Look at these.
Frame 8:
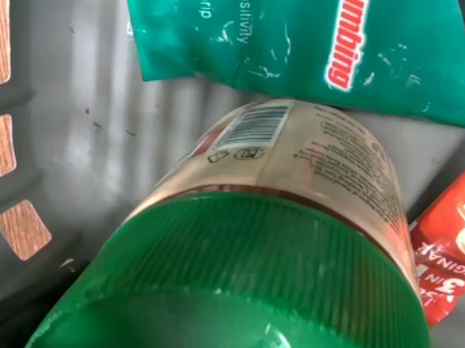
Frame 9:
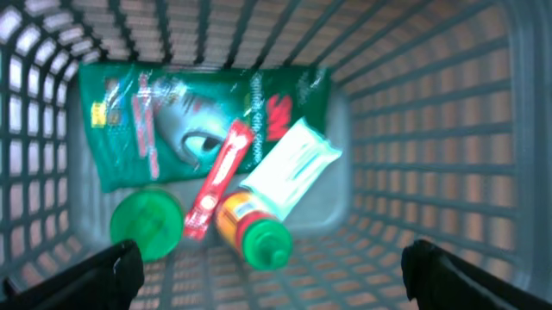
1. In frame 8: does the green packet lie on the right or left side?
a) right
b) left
a
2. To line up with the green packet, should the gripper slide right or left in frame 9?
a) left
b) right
a
